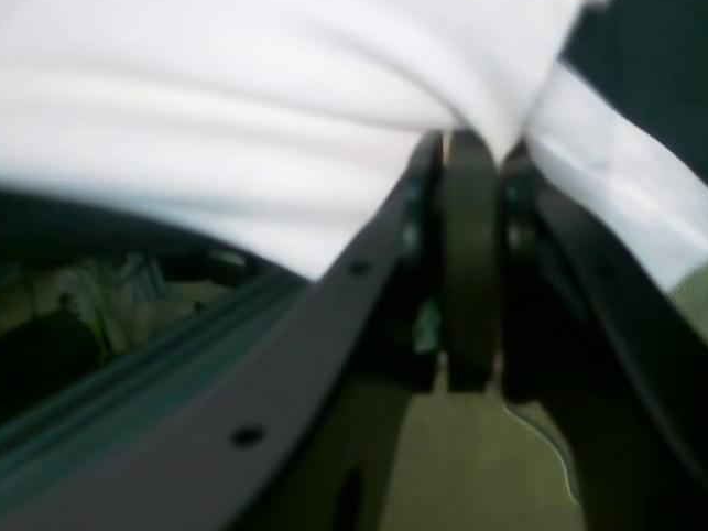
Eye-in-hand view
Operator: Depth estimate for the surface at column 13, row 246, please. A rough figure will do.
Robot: Roughly 35 cm.
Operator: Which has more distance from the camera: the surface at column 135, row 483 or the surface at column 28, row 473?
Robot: The surface at column 28, row 473 is more distant.
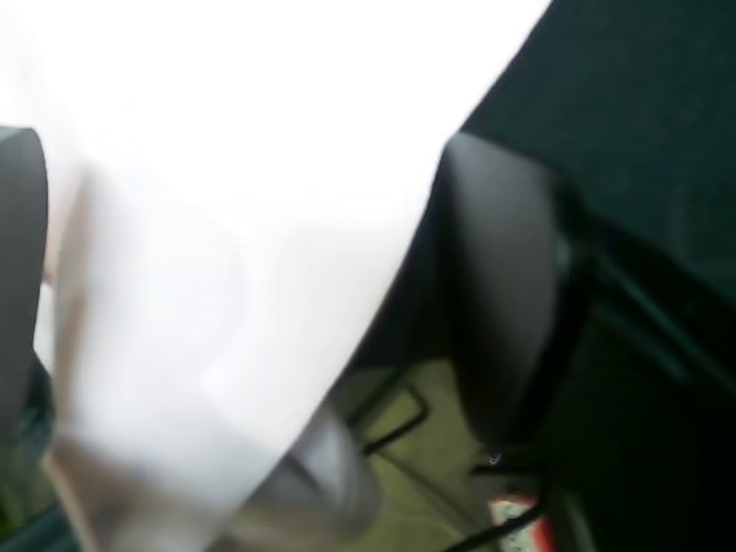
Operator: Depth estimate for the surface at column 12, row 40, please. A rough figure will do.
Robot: Roughly 13 cm.
